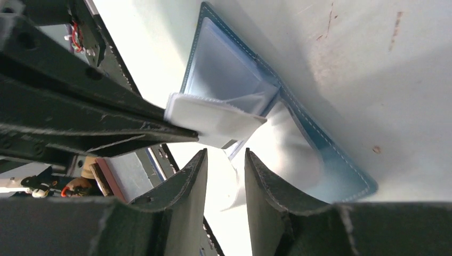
Please report the distance between the fingertips and the card holder at (231,77). Tell me briefly.

Estimated at 2 inches.

